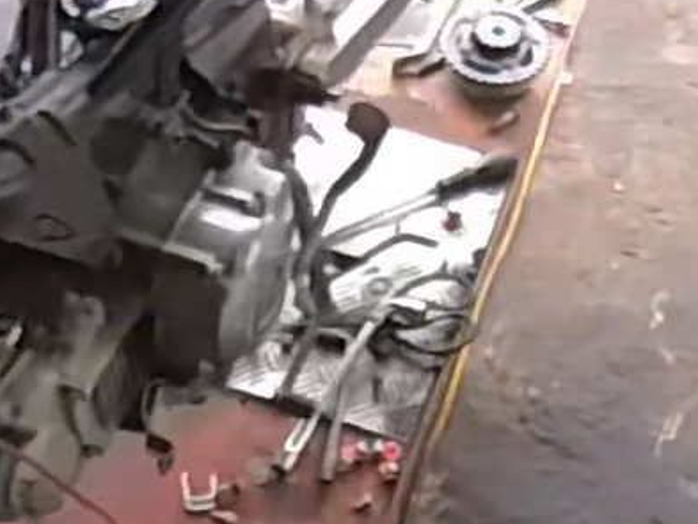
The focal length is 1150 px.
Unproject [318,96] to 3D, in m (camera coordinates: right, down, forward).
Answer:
(-0.025, -0.143, 1.018)

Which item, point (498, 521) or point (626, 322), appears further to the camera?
point (626, 322)

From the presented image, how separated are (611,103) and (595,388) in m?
0.57

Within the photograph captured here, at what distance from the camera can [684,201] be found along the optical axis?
1.89 m

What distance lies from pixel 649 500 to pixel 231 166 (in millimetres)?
913

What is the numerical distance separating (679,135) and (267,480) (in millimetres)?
1137

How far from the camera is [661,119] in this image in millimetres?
1988

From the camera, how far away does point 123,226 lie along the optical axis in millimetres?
862

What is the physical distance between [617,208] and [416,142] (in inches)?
25.55

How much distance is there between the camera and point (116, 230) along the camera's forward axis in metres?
0.86

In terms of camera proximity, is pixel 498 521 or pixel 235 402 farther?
pixel 498 521

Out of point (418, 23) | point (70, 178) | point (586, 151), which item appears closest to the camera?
point (70, 178)

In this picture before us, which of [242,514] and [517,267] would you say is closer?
[242,514]

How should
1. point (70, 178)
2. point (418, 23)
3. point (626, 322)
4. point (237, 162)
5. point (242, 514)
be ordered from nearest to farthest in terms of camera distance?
point (70, 178)
point (237, 162)
point (242, 514)
point (418, 23)
point (626, 322)

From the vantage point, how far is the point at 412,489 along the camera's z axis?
159.3cm

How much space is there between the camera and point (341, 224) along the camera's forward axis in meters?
1.32

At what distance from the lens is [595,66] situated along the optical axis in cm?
205.4

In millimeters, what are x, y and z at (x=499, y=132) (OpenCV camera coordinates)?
(188, -161, 1424)

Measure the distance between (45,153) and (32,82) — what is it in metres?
0.07

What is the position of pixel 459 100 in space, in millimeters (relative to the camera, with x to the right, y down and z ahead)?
(138, -201, 1437)

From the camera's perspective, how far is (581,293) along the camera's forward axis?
5.872 ft

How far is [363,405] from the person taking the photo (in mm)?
1204

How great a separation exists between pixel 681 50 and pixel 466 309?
107.7 cm
